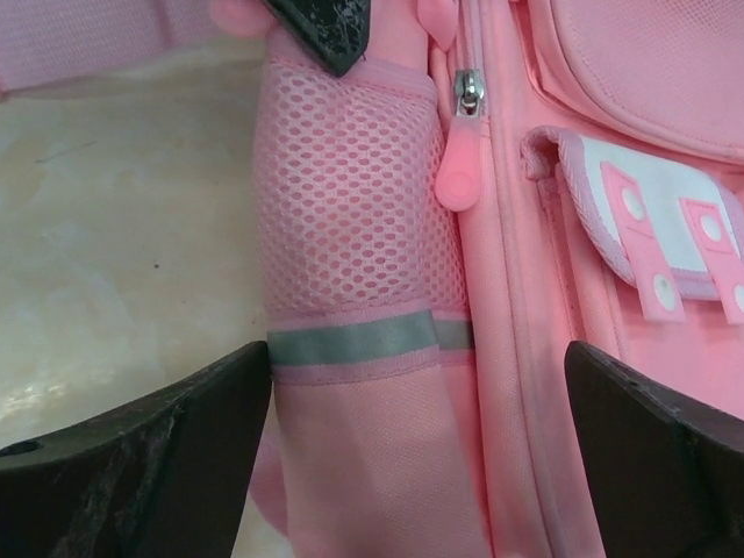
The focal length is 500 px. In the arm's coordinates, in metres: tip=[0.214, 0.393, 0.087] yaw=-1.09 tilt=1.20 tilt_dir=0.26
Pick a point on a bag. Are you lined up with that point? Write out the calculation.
Bag: at (571, 171)
Where the gripper would land if lowered straight down: (419, 351)
Error right in the picture ≈ 0.039 m
Error up in the picture ≈ 0.057 m
Picture right, in the arm's axes = (cos(yaw), sin(yaw)) = (cos(-1.09), sin(-1.09)) = (0.462, -0.887)
Picture up, in the arm's axes = (-sin(yaw), cos(yaw)) = (0.887, 0.462)
Move = error right · picture right + error up · picture up = 0.039 · (0.462, -0.887) + 0.057 · (0.887, 0.462) = (0.069, -0.008) m
Goal = tip + move = (0.214, 0.393) + (0.069, -0.008) = (0.283, 0.385) m
Distance to move = √(0.069² + (-0.008)²) = 0.069 m
Lined up (within 0.02 m)? 0.069 ≥ 0.02, so no
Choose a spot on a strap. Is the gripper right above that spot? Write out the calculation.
Strap: at (16, 43)
Where the gripper would land if lowered straight down: (419, 351)
Error right in the picture ≈ -0.125 m
Error up in the picture ≈ 0.107 m
Picture right, in the arm's axes = (cos(yaw), sin(yaw)) = (cos(-1.09), sin(-1.09)) = (0.462, -0.887)
Picture up, in the arm's axes = (-sin(yaw), cos(yaw)) = (0.887, 0.462)
Move = error right · picture right + error up · picture up = -0.125 · (0.462, -0.887) + 0.107 · (0.887, 0.462) = (0.037, 0.160) m
Goal = tip + move = (0.214, 0.393) + (0.037, 0.160) = (0.251, 0.553) m
Distance to move = √(0.037² + 0.160²) = 0.164 m
Lined up (within 0.02 m)? 0.164 ≥ 0.02, so no
